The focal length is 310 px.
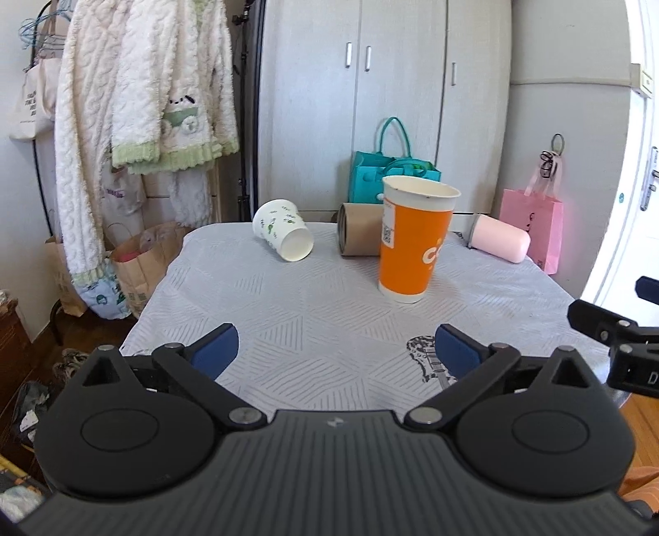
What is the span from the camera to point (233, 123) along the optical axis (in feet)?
2.994

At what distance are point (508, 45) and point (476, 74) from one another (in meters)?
0.261

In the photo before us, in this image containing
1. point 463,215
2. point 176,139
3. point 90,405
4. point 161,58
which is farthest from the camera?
point 463,215

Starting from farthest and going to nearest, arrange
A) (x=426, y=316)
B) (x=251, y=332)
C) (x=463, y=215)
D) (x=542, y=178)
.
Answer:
1. (x=463, y=215)
2. (x=542, y=178)
3. (x=426, y=316)
4. (x=251, y=332)

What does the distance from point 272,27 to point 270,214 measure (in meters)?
0.829

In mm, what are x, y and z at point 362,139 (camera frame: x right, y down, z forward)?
(106, -423, 1063)

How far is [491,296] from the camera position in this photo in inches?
14.64

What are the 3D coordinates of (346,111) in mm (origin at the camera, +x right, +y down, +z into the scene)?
(48, -512, 1008)

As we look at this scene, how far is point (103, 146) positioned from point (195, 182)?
386mm

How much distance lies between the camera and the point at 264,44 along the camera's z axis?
0.847 m

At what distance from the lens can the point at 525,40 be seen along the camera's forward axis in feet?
2.877

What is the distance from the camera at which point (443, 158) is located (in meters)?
1.145

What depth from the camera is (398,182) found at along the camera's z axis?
33.9cm

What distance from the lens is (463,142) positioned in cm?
112.8

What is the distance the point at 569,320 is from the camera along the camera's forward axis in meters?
0.143

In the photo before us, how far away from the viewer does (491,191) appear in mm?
1253

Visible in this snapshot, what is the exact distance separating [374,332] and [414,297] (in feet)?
0.258

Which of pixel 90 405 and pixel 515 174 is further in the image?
pixel 515 174

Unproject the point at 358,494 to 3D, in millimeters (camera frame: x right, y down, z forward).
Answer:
(4, 39, 39)

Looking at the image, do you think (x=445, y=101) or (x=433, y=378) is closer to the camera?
(x=433, y=378)

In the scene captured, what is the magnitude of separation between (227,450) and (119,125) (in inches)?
28.85

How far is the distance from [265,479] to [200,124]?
82.2 centimetres
